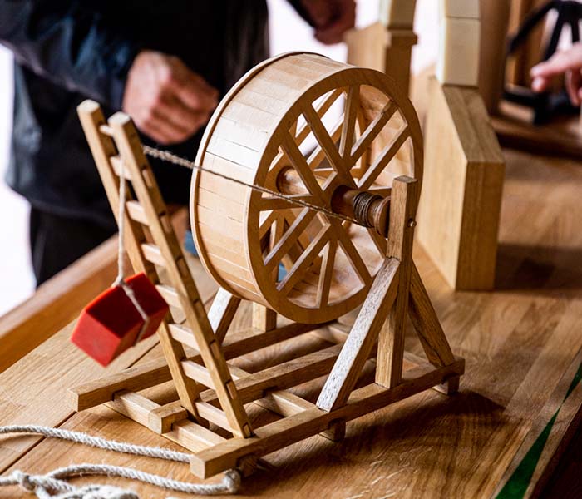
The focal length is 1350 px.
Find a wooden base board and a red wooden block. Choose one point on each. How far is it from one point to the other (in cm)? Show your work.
Wooden base board: pixel (255, 393), depth ≈ 145.8 cm
Red wooden block: pixel (119, 319), depth ≈ 127.1 cm
Difference across the image ≈ 15.2 cm
Depth difference = 145.8 − 127.1 = 18.7 cm
Total distance = √(difference across the image² + depth difference²) = √(15.2² + 18.7²) = 24.1 cm
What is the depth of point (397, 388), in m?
1.463
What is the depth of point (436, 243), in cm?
189.6
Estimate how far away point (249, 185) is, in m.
1.337
